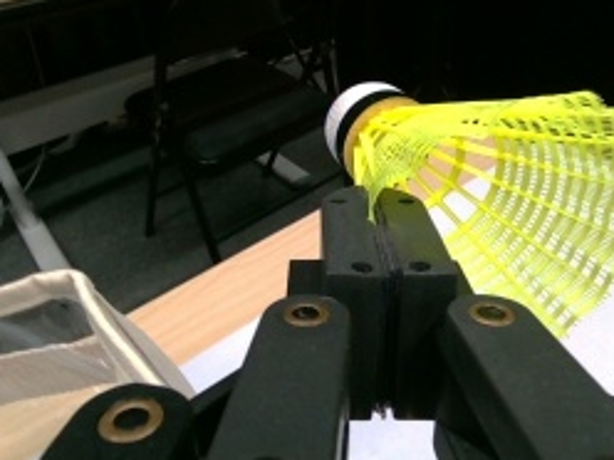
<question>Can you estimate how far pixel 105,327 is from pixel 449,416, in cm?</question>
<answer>12 cm.</answer>
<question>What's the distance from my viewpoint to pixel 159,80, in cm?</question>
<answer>102 cm.</answer>
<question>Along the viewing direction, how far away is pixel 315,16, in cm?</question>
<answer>121 cm.</answer>
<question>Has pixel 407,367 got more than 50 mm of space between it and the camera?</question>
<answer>Yes.</answer>
